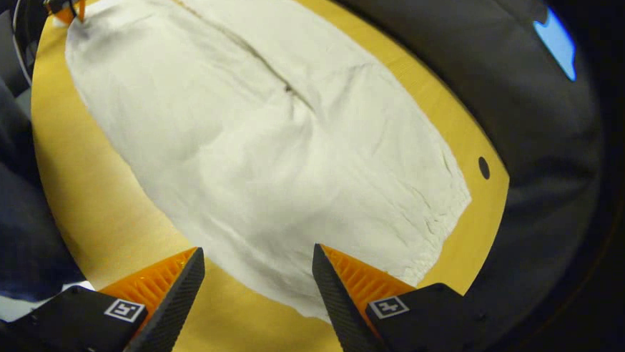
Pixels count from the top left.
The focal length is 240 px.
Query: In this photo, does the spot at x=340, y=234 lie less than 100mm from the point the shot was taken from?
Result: No.
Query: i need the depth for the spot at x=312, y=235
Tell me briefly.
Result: The depth of the spot at x=312, y=235 is 215mm.
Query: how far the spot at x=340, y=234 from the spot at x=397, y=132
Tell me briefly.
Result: distance from the spot at x=340, y=234 to the spot at x=397, y=132 is roughly 194mm
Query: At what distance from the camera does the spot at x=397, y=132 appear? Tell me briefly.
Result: Along the camera's viewing axis, the spot at x=397, y=132 is 323mm out.
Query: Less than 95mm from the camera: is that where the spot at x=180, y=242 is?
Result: No.
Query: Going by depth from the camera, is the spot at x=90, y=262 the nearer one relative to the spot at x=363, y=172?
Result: Yes.
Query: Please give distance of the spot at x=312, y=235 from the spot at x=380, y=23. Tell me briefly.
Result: A string stretched from the spot at x=312, y=235 to the spot at x=380, y=23 would measure 623mm.
